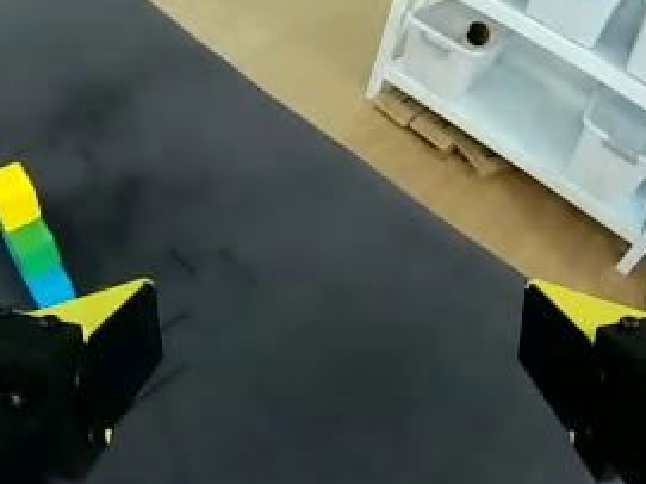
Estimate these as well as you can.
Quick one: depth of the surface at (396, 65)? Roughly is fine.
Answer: 1.68 m.
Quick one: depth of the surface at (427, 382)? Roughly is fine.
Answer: 0.37 m.
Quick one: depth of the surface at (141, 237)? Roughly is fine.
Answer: 0.40 m.
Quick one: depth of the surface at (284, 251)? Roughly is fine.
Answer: 0.43 m.
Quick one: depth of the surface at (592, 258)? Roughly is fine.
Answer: 1.49 m.
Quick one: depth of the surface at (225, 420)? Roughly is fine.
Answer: 0.33 m.
